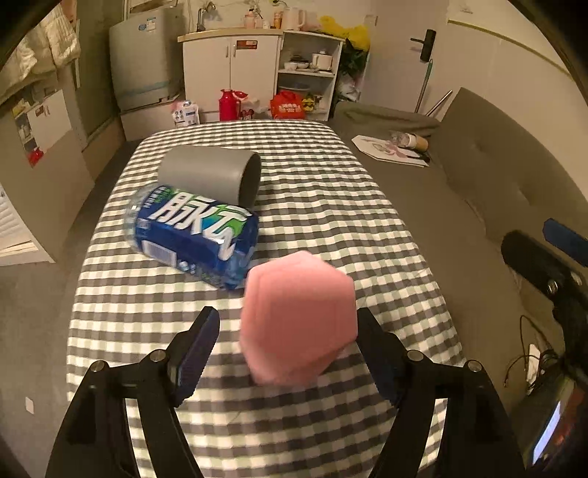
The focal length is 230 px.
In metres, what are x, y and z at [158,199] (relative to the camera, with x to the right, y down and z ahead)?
(-0.101, -0.041, 0.156)

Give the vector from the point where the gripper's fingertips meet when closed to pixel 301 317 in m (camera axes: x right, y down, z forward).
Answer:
(0.006, -0.009, -0.046)

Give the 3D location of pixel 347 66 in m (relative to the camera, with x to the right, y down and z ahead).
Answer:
(0.521, -1.556, 1.370)

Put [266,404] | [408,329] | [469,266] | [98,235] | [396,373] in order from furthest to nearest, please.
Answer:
[469,266] → [98,235] → [408,329] → [266,404] → [396,373]

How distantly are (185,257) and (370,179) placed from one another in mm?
278

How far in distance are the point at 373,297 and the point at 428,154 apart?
42.17 inches

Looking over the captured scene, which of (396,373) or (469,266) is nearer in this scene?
(396,373)

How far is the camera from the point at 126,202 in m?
0.244

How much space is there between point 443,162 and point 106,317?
121.0cm

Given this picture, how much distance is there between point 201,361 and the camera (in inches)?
3.20

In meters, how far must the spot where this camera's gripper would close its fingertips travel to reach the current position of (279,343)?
0.052

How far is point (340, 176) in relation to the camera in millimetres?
306

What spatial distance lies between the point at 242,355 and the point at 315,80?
209.3cm

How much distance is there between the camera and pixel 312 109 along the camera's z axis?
164.3 cm

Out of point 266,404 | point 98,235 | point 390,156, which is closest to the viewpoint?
point 266,404

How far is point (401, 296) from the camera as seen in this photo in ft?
0.650

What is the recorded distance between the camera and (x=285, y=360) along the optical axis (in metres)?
0.076

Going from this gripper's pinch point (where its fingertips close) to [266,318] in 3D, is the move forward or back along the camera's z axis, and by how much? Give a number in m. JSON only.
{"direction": "back", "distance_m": 0.047}

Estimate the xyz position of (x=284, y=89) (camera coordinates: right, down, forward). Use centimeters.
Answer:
(-1.2, -132.2, 150.1)

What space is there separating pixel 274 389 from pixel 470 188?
1009 millimetres

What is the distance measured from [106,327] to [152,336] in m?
0.054

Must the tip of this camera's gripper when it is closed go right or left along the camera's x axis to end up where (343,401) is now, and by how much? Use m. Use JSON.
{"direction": "right", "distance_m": 0.044}

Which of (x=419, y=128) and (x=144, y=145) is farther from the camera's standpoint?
(x=419, y=128)

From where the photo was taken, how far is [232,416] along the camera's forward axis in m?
0.128

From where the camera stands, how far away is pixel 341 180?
11.83 inches

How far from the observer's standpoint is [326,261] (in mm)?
219
